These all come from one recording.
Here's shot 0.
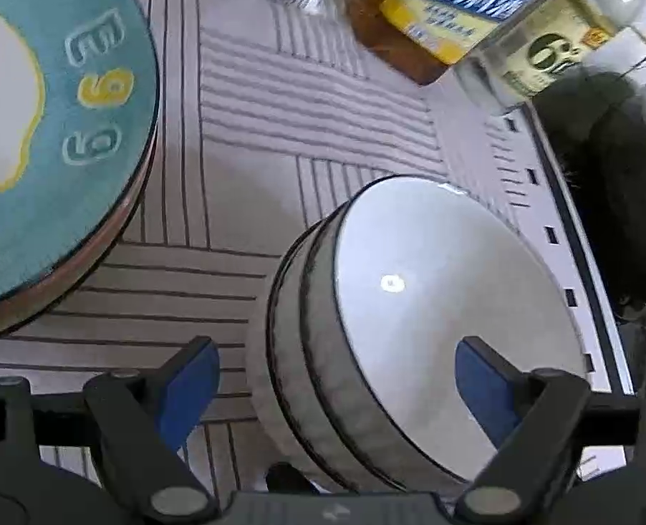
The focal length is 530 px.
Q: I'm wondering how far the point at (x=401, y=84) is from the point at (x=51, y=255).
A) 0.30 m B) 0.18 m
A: A) 0.30 m
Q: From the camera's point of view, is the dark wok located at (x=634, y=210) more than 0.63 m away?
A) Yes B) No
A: B) No
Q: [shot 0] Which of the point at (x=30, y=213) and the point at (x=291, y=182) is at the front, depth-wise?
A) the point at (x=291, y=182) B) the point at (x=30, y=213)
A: B) the point at (x=30, y=213)
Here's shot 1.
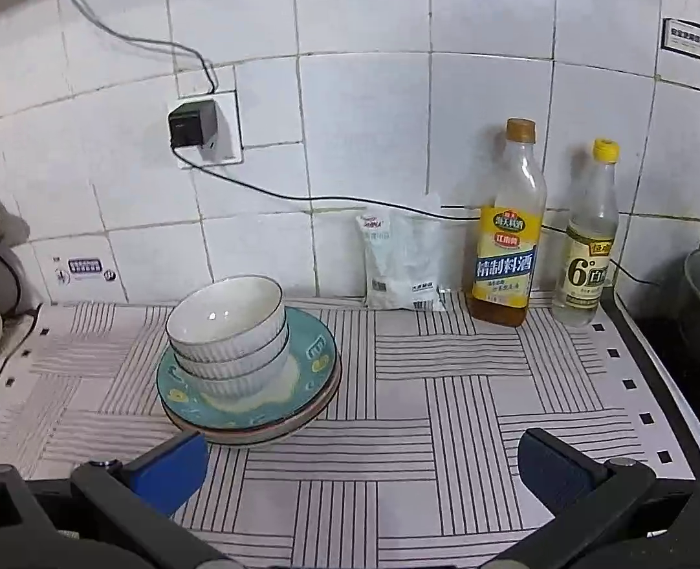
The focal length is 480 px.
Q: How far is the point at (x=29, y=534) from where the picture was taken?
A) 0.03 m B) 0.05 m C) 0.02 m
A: B) 0.05 m
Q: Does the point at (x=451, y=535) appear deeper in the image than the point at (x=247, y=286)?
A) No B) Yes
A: A) No
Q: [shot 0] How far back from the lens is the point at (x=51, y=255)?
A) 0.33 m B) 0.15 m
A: B) 0.15 m
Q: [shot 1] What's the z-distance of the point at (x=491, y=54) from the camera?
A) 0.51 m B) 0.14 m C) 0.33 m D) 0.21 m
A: A) 0.51 m
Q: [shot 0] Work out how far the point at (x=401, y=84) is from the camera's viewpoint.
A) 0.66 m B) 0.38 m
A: B) 0.38 m
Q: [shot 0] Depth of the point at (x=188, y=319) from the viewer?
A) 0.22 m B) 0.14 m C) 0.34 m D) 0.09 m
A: A) 0.22 m
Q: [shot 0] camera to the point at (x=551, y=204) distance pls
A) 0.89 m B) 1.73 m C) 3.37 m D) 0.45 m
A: D) 0.45 m
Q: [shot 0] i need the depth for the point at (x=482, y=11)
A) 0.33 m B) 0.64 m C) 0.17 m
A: A) 0.33 m
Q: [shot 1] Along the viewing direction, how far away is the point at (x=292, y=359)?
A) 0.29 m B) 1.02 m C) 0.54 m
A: C) 0.54 m
